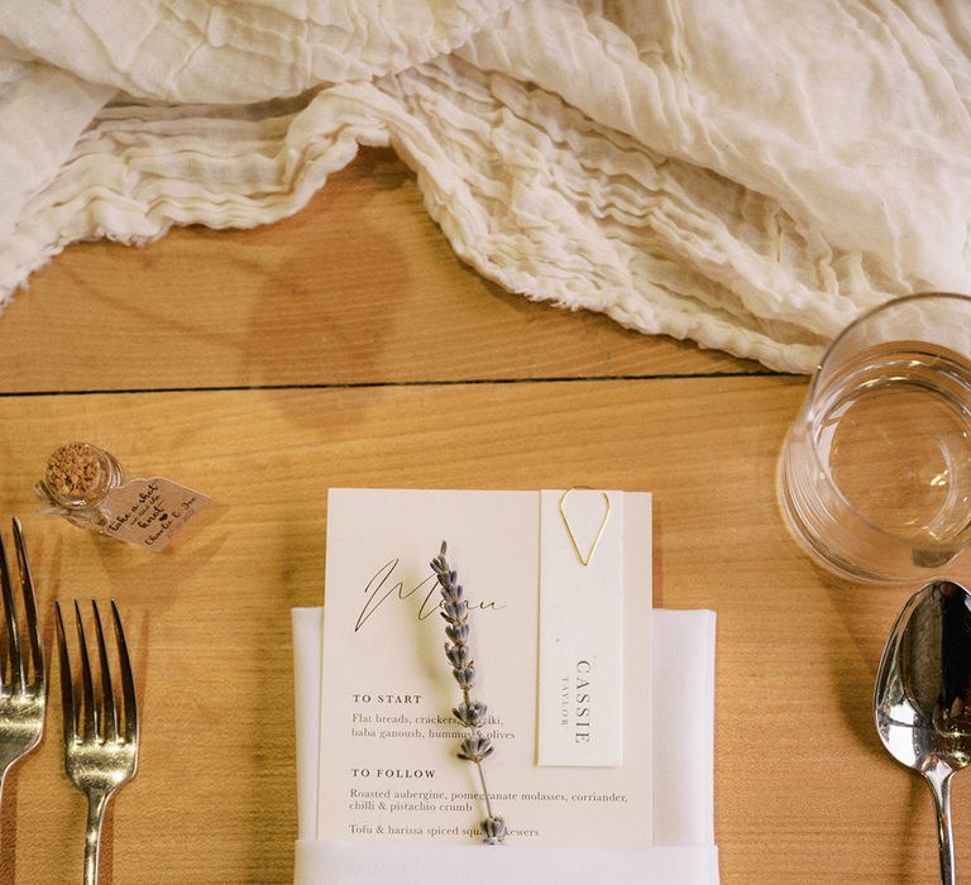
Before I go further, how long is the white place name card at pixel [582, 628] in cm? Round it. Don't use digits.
Nine centimetres.
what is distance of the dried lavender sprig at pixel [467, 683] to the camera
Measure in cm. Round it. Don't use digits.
Forty-nine centimetres.
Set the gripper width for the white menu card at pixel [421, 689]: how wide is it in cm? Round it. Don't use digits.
Eleven centimetres.
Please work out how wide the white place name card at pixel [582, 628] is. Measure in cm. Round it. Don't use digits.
Three centimetres.
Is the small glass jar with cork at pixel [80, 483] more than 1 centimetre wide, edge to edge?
Yes.
